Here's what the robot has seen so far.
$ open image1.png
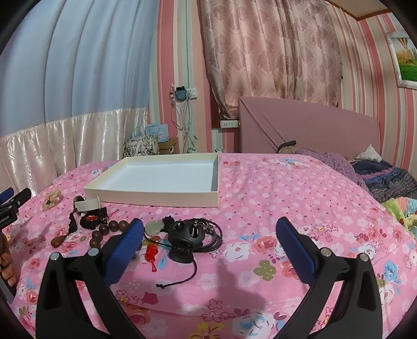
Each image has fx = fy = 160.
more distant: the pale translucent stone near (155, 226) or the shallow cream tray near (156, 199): the shallow cream tray
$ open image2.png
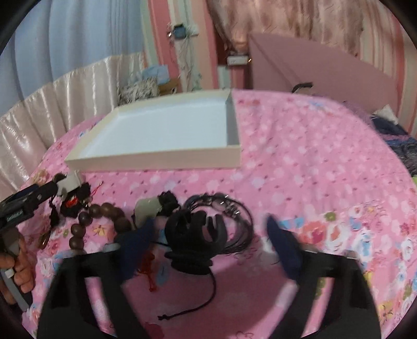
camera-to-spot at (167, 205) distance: 15.6cm
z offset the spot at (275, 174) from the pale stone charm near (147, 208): 2.5cm
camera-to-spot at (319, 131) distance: 23.6cm
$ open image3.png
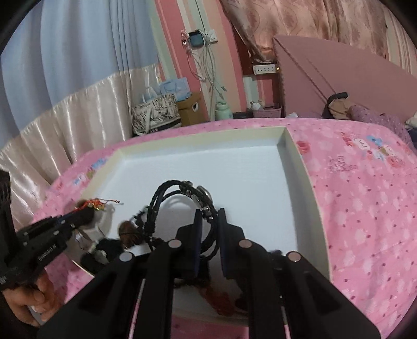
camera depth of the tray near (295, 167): 18.1cm
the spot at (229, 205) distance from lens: 17.9cm
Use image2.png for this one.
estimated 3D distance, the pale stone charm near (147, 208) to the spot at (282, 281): 14.7cm
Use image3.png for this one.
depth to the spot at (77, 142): 47.0cm
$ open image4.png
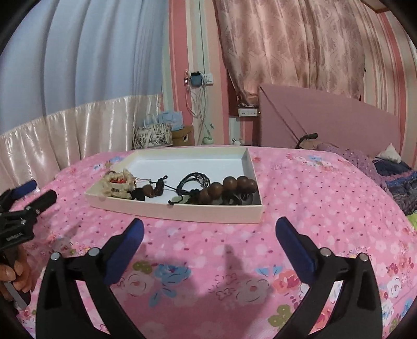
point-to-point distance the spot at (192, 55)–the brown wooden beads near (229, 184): 125.8cm
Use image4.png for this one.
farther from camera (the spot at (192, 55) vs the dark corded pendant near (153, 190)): the spot at (192, 55)
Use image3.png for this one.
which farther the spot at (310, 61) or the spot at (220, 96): the spot at (220, 96)
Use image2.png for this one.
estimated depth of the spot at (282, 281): 9.7cm
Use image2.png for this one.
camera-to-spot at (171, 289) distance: 10.2cm
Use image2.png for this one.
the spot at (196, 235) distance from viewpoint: 10.3cm
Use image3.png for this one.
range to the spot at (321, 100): 75.6cm
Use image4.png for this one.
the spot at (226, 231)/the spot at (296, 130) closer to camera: the spot at (226, 231)
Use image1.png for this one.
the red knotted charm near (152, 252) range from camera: 18.6cm
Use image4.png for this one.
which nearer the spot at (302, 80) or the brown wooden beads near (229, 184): the brown wooden beads near (229, 184)
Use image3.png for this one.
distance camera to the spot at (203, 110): 109.4cm
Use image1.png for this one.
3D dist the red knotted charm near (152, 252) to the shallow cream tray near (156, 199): 11.9cm
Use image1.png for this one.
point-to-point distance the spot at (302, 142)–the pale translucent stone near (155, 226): 136.5cm
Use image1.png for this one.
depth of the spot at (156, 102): 125.0cm
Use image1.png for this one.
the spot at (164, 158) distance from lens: 50.9cm
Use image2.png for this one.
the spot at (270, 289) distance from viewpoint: 9.5cm
